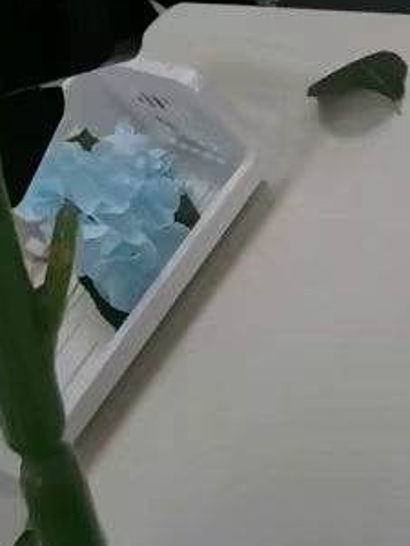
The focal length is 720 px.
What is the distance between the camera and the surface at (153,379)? 24.0 in
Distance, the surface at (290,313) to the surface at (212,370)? 3.1 in
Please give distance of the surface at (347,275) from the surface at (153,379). 7.5 in
